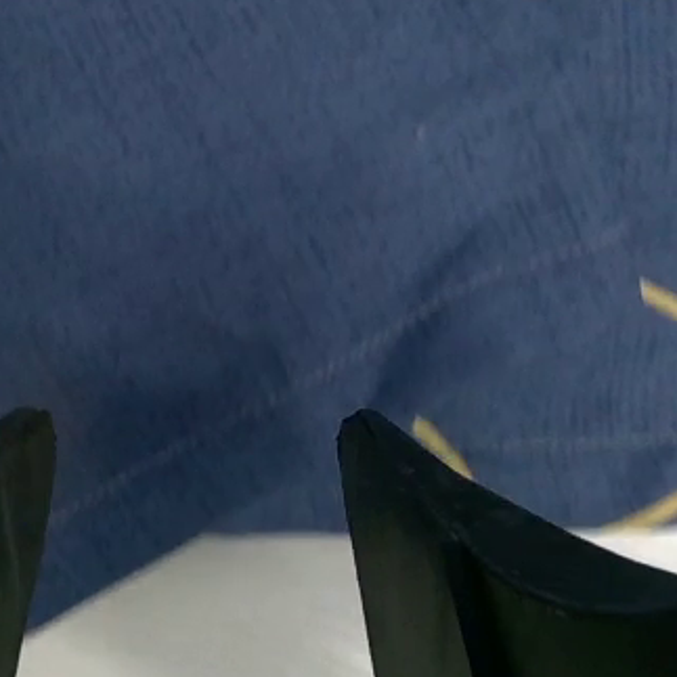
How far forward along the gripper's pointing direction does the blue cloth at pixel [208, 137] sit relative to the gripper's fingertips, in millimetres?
78
